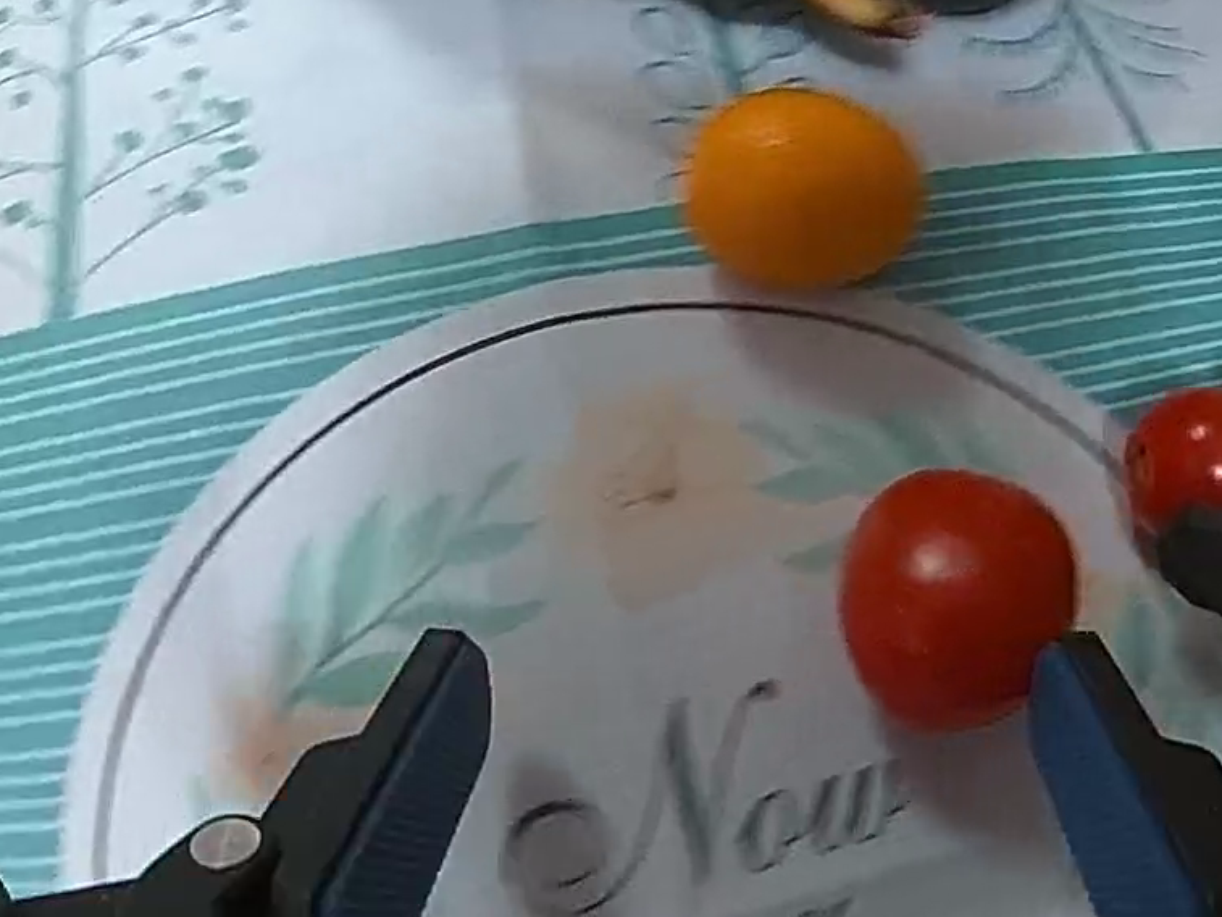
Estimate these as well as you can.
Question: Drawing a vertical line through the large tomato located at (953, 577), how many of the small tomato located at (1211, 454) and the large tomato located at (953, 577) lie strictly to its left in the picture: one or none?
Answer: none

Question: Counting sideways only, which of the small tomato located at (1211, 454) or the large tomato located at (953, 577) sits farther from the left side of the frame?
Answer: the small tomato

